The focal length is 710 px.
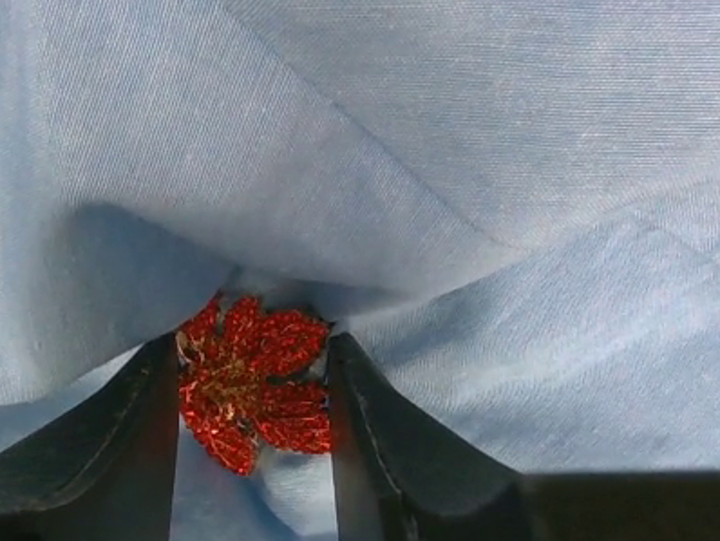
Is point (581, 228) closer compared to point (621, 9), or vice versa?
point (621, 9)

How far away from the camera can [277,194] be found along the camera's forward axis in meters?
0.13

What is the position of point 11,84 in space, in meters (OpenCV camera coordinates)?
(-0.059, -0.031, 0.113)

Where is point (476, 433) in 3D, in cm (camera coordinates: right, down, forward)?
(2.7, 3.8, 17.2)

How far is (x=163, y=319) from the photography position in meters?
0.14

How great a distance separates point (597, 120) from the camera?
0.13 metres

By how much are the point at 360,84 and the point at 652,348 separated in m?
0.09

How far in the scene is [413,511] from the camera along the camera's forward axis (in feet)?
0.20

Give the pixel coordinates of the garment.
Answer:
(246,35)

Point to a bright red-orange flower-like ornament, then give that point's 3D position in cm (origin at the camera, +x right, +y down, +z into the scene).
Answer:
(254, 384), at (-2.2, 2.3, 14.3)

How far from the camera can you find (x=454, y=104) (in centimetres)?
12.4

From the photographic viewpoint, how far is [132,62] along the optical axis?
0.377 ft

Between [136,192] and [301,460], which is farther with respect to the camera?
[301,460]

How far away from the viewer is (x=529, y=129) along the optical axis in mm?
129

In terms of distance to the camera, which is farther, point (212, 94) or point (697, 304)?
point (697, 304)

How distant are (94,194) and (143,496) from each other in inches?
2.18

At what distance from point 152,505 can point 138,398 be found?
19 millimetres

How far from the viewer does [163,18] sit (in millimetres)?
112
